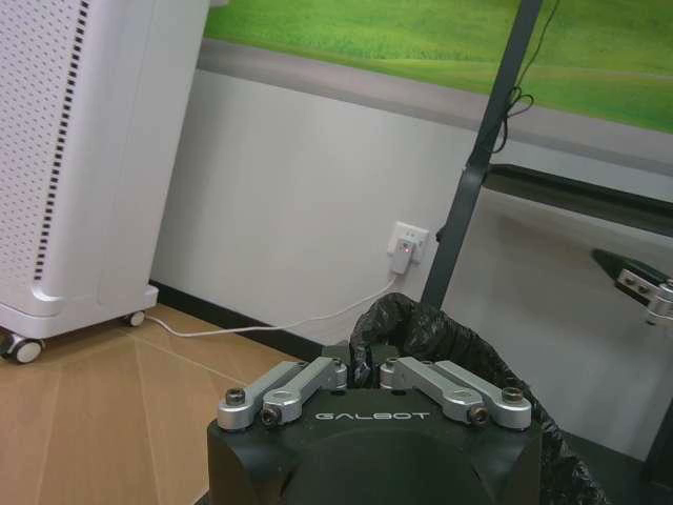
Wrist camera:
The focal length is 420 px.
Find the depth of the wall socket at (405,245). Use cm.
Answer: 101.4 centimeters
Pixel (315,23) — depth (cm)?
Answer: 105.2 centimeters
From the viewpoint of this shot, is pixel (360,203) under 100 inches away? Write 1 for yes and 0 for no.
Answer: 1
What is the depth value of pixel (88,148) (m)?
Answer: 0.731 meters
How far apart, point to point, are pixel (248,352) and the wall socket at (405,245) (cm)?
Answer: 49.1 centimeters
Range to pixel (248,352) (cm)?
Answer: 108.8 centimeters
